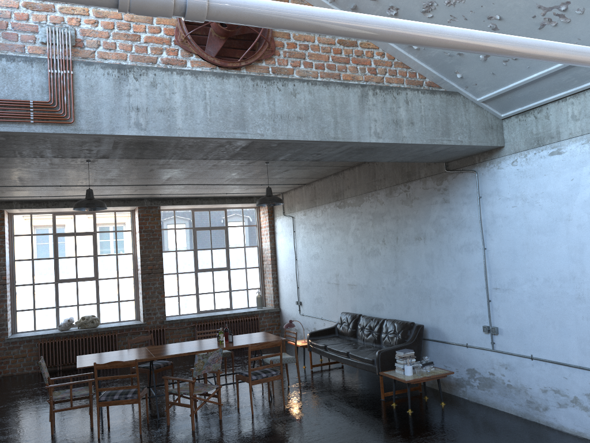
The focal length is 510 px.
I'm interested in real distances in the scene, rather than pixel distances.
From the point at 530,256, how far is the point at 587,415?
72.2 inches

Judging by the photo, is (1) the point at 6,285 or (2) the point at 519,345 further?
(1) the point at 6,285

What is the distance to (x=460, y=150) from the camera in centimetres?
662

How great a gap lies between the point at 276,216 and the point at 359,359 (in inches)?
255

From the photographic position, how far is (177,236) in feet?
45.5

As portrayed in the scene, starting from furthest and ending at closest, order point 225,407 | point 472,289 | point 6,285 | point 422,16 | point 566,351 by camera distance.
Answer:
point 6,285, point 225,407, point 472,289, point 566,351, point 422,16

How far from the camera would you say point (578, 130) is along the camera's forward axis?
5.57m

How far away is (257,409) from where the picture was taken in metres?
7.51

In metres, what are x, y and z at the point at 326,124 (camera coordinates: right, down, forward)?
(0.35, -1.05, 5.53)

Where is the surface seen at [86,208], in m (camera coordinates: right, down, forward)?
(-3.28, -0.20, 8.06)

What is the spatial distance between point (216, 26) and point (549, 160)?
401 cm

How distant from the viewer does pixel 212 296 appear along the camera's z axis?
46.2ft

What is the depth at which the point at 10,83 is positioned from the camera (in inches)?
171

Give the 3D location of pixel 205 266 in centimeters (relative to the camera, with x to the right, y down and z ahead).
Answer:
(-247, 125, 1408)

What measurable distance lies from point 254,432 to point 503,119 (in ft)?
16.7

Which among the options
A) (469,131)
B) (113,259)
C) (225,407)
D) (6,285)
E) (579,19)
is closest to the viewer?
(579,19)

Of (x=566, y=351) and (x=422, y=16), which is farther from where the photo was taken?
(x=566, y=351)

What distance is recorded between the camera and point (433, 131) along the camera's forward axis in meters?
6.09

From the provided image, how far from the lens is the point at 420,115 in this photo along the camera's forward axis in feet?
19.8

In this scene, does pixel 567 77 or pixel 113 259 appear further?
pixel 113 259

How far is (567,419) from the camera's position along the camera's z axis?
19.1 ft

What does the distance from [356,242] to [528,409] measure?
451 cm

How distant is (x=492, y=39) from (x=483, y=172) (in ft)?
16.2
